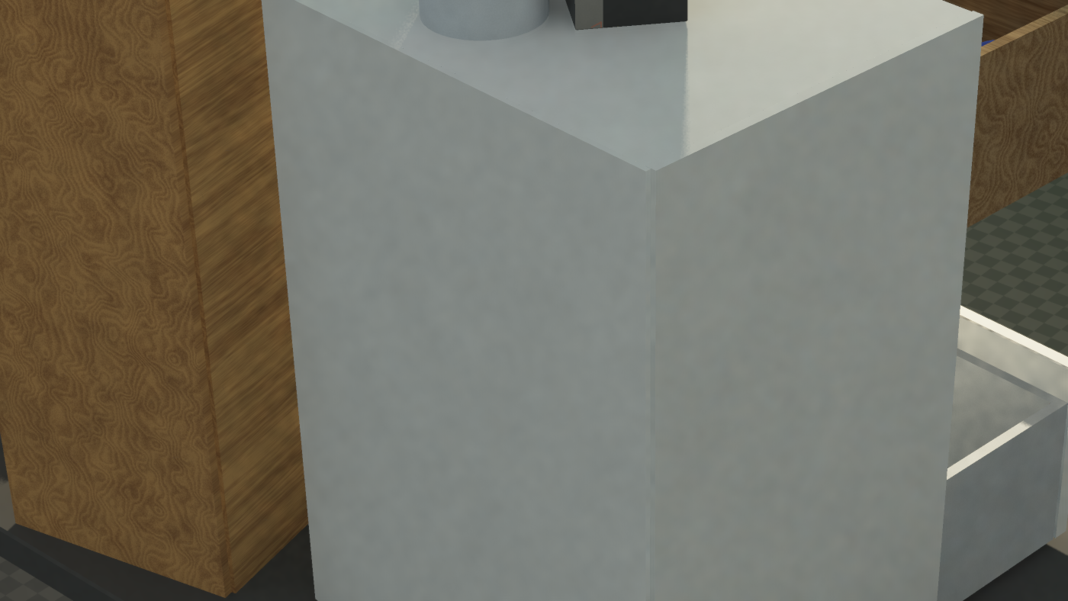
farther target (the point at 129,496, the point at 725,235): the point at 129,496
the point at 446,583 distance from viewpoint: 1.6 meters
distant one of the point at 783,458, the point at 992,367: the point at 992,367
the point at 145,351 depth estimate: 1.6 meters
